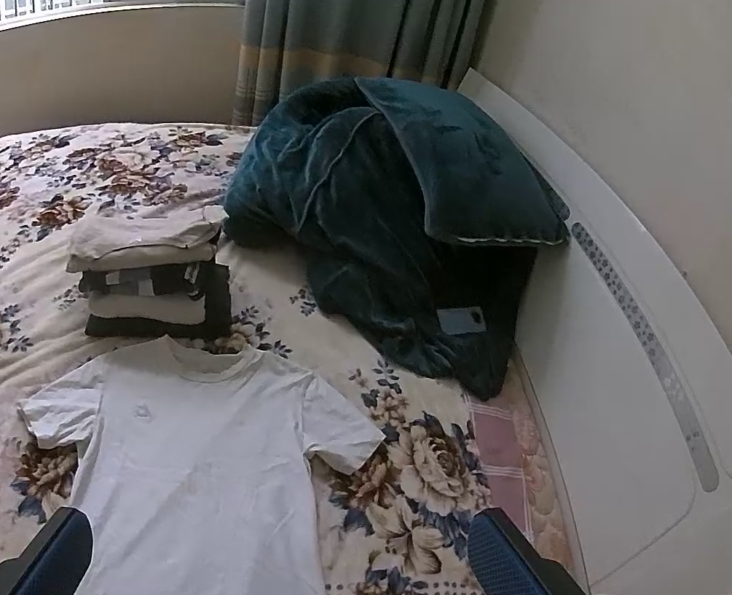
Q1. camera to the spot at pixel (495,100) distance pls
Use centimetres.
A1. 128.7 cm

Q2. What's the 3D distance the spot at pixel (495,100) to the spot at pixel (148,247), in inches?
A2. 43.6 in

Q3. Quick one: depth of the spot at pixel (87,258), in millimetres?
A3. 711 mm

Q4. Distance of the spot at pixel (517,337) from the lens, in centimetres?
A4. 106.9 cm

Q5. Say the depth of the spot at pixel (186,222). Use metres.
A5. 0.784 m

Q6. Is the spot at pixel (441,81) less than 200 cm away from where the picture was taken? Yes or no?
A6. yes

